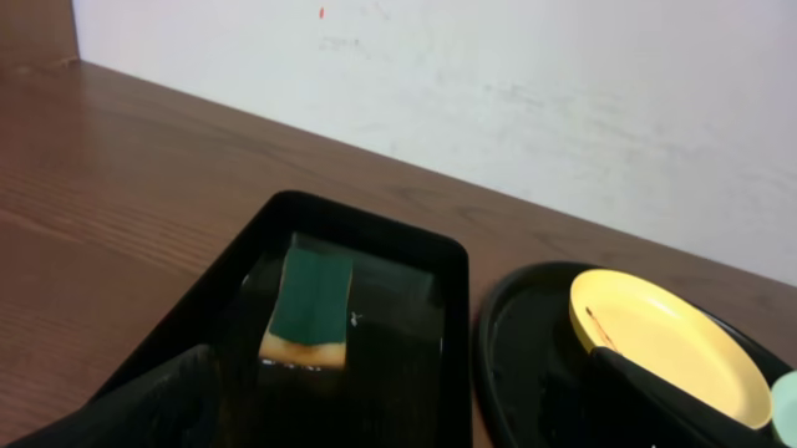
The side of the gripper that the yellow plate @ (x=631, y=317) is on is the right.
Relative to the end effector, the sponge @ (x=305, y=331) falls on the left.
The distance separating the rectangular black tray @ (x=394, y=402) from the fingertips is 0.197 m.
The remaining forward travel before the fingers are even with the sponge @ (x=305, y=331) is 0.138 m.
